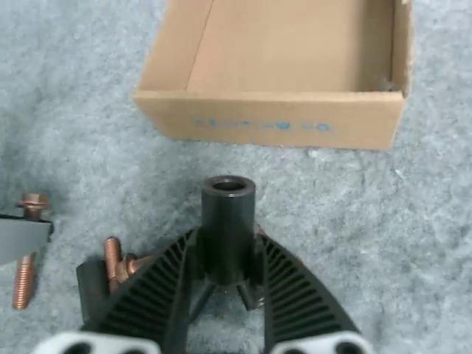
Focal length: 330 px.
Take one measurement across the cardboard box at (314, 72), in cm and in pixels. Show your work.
Real size ≈ 15.1 cm
Opposite edges: (144, 68), (409, 75)
Apparent size = √((409 - 144)² + (75 - 68)²) = 265 px
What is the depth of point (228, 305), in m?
0.19
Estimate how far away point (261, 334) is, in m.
0.18
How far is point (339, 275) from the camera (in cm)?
17.7
